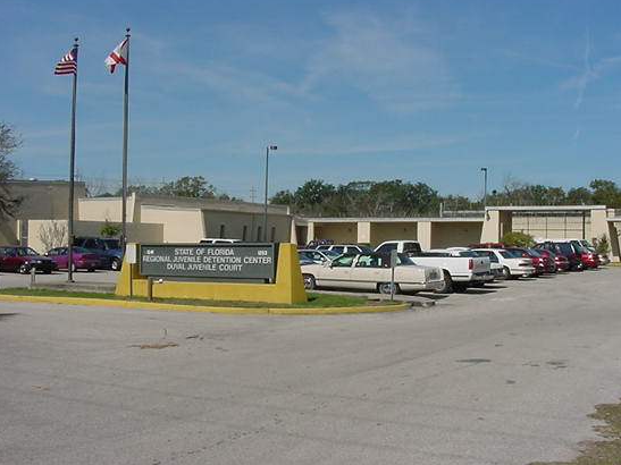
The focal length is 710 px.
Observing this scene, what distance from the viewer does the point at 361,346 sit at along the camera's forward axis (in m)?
12.7

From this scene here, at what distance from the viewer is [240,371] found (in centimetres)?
1029

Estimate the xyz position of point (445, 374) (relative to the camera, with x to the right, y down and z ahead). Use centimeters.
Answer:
(190, 201, 994)

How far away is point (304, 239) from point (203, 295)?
172 ft

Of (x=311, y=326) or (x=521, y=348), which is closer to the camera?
(x=521, y=348)

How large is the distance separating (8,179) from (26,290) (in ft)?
112

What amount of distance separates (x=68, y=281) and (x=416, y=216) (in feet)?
153

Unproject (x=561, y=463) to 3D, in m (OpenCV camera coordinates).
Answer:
(2.13, 1.96, 5.97)

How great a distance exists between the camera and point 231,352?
1204 centimetres

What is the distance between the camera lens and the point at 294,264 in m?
19.5

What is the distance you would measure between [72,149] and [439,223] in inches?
1766

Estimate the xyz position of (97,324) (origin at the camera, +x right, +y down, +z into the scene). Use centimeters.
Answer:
(-460, 200, 1536)

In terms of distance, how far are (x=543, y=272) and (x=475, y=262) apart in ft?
44.3

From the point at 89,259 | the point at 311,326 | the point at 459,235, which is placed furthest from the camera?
the point at 459,235

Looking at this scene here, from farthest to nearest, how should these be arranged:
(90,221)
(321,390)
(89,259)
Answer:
(90,221) > (89,259) > (321,390)

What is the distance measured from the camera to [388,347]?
12545mm

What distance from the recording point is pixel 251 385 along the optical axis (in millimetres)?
9316

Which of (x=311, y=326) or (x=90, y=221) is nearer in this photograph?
(x=311, y=326)

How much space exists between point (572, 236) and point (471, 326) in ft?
175

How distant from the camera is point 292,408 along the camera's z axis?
7994mm

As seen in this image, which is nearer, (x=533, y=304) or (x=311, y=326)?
(x=311, y=326)

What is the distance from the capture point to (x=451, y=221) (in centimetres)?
6256

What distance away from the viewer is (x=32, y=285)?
24429 millimetres
